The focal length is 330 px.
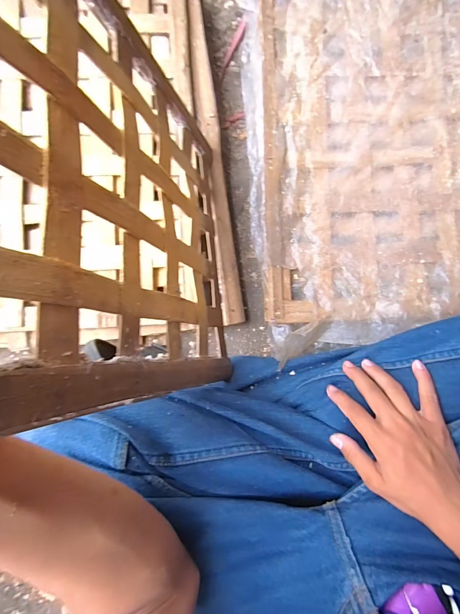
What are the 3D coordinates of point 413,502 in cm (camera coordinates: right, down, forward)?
(17.7, 18.8, 31.3)

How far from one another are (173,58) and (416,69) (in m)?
0.371

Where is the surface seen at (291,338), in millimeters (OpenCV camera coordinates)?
(84, 43, 444)

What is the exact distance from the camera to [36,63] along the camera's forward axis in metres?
0.200

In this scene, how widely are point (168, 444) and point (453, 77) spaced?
25.57 inches

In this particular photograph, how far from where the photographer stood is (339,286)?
473 mm

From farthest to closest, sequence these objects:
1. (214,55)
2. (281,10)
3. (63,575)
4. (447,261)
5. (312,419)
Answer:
(214,55) > (281,10) > (447,261) > (312,419) > (63,575)

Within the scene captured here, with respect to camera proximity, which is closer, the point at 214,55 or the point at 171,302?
the point at 171,302

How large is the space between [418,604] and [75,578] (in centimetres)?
30.5

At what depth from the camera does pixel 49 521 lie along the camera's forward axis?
0.667ft

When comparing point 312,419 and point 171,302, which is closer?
point 171,302

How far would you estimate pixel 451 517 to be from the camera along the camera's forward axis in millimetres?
297

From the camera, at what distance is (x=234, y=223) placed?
53.2 cm

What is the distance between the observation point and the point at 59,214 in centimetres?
20.2

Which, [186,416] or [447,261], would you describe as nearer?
[186,416]

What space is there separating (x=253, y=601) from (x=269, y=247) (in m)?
0.400

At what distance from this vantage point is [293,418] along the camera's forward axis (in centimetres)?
39.7

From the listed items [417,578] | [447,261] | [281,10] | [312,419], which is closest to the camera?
[417,578]

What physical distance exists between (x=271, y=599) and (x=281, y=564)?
1.17 inches

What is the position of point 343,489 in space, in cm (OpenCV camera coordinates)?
(13.3, 21.0, 38.0)

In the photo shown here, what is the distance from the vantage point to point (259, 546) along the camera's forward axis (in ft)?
1.113

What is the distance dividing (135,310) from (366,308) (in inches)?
13.13

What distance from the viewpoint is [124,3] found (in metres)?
0.525
